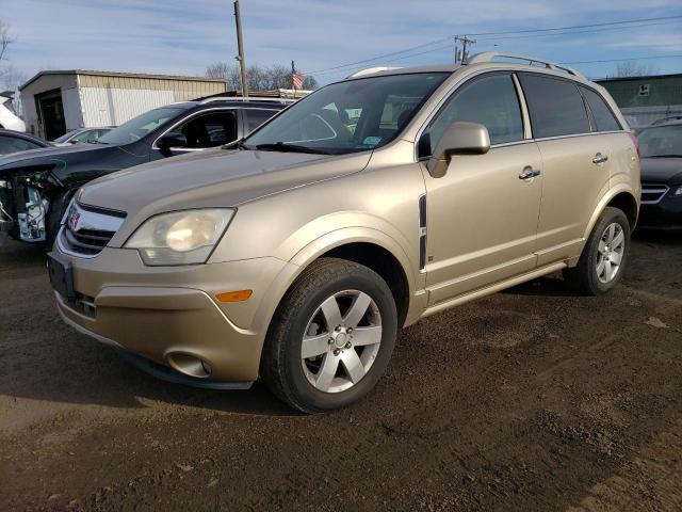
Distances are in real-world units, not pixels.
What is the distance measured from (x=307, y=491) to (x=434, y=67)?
8.99 ft

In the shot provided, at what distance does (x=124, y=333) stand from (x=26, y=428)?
2.66 feet

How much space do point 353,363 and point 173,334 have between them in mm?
936

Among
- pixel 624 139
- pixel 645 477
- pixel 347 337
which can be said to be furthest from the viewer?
pixel 624 139

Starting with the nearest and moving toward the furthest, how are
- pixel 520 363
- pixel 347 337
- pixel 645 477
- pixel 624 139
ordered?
1. pixel 645 477
2. pixel 347 337
3. pixel 520 363
4. pixel 624 139

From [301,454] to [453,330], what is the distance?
5.99 feet

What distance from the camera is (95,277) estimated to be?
8.09 feet

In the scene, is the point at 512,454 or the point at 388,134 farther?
the point at 388,134

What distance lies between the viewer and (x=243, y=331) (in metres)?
2.43

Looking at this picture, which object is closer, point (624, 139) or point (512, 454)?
point (512, 454)

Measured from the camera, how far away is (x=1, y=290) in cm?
486

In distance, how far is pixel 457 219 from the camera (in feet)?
10.5

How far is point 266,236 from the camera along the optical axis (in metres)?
2.42

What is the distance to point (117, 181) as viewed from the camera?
2967mm

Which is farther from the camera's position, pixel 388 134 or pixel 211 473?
pixel 388 134

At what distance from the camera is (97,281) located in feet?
8.07

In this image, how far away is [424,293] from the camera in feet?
10.3

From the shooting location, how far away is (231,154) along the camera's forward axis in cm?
350

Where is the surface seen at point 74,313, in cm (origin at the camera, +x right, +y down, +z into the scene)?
(-130, 28, 267)

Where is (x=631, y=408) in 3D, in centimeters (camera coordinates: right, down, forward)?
(152, 79, 286)

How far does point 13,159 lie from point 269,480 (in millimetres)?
4812

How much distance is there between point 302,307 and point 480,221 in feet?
4.53

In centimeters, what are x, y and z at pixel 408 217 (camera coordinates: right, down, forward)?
(36, -21, 294)
